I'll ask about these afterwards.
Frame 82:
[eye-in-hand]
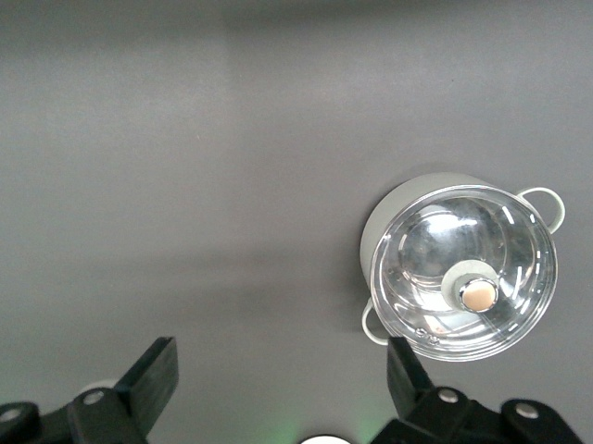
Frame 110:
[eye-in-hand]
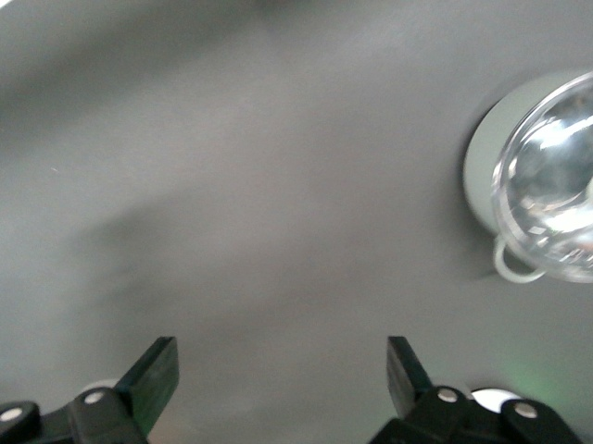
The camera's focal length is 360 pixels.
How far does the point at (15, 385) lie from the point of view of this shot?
About 821 millimetres
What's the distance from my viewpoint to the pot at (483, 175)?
About 458 millimetres
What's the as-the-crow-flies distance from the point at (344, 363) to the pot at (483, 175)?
About 425 millimetres
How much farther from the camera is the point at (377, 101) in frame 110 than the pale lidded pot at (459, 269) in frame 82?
92 millimetres
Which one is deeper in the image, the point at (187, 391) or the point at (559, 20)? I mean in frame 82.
The point at (187, 391)
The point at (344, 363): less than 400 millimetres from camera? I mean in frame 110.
No
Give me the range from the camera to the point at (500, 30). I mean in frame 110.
About 481 millimetres
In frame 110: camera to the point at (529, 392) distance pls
About 651 millimetres
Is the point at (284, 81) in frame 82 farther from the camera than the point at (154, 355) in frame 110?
Yes
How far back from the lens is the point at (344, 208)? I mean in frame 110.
About 587 millimetres
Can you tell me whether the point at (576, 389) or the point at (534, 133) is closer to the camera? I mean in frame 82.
The point at (534, 133)
